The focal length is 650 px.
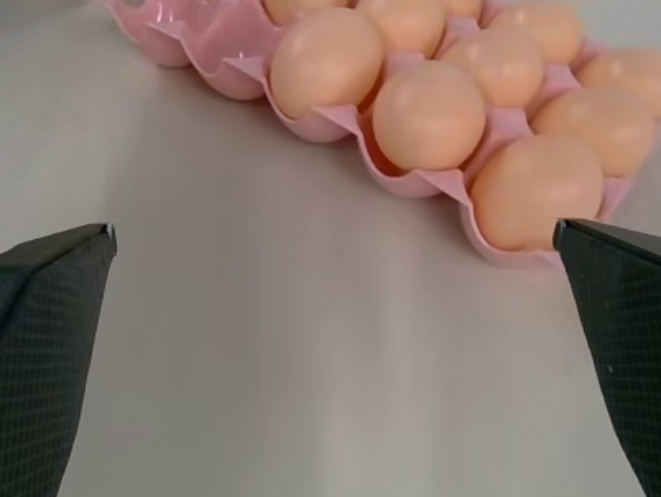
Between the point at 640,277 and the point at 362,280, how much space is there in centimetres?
15.8

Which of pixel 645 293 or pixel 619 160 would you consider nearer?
pixel 645 293

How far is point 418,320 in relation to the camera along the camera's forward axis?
229mm

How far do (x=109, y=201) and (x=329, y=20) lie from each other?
0.110 meters

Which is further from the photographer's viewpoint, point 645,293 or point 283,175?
point 283,175

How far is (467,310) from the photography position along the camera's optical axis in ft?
0.772

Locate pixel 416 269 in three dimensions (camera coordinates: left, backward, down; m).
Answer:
(-0.032, -0.245, 0.007)

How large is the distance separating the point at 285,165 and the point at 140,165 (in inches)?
2.31

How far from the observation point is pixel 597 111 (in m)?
0.243

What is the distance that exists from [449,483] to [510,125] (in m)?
0.128

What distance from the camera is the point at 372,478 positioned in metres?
0.189

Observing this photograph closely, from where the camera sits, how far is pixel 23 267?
73 mm

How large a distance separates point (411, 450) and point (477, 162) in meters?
0.105

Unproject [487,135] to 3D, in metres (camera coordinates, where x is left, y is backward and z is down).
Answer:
(-0.058, -0.240, -0.042)

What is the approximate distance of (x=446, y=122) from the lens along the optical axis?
0.736ft

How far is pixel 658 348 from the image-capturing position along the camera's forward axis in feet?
0.255

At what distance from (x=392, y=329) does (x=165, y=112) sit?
140mm

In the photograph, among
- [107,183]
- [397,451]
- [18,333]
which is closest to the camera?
[18,333]

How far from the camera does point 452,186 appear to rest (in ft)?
0.751

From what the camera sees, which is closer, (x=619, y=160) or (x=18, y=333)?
(x=18, y=333)

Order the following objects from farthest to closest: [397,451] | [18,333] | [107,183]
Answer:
[107,183]
[397,451]
[18,333]

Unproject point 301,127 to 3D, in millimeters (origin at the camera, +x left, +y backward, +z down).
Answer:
(11, -254, -48)

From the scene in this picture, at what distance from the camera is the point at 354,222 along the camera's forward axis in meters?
0.255
